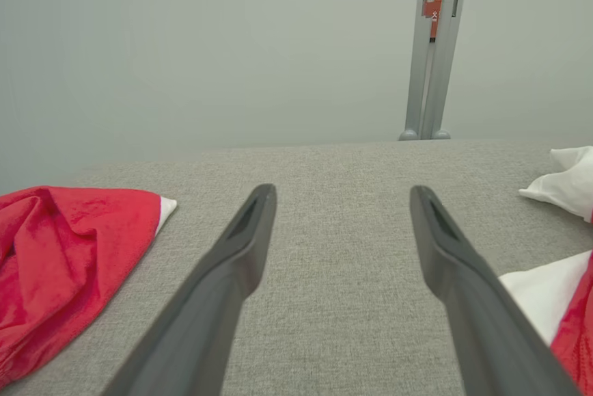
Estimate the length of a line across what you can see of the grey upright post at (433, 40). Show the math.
True size ≈ 8.0 cm
Edges: (413, 38), (456, 43)
Apparent size = √((456 − 413)² + (43 − 38)²) = 43 px
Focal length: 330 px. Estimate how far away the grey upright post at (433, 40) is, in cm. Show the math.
Depth = focal length × true size / apparent size = 330 × 8.0 / 43 = 61.4 cm
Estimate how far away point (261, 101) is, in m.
0.67
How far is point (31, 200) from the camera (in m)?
0.24
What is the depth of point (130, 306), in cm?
21.3
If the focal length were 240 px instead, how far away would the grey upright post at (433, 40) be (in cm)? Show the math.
Depth = focal length × true size / apparent size = 240 × 8.0 / 43 = 44.7 cm
